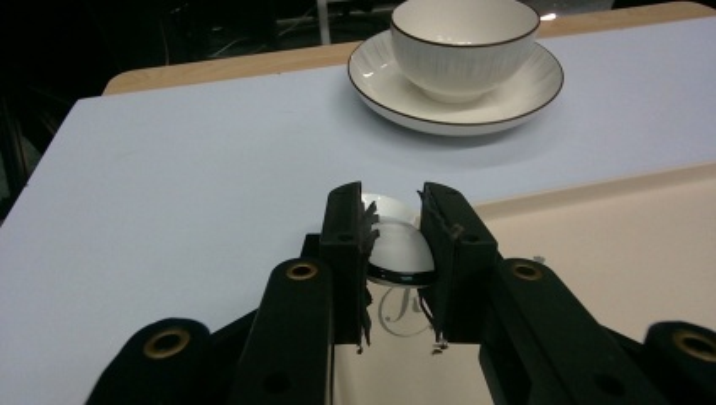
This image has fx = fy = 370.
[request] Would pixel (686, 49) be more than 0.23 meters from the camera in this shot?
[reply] Yes
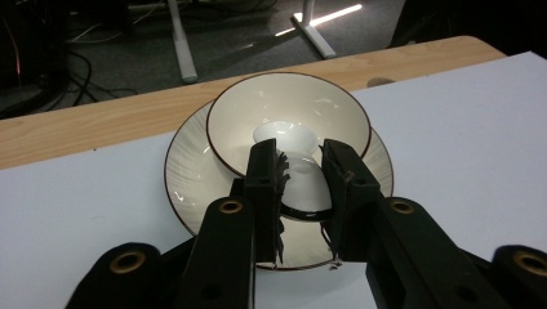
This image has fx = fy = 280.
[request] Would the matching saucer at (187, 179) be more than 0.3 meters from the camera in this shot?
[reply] No
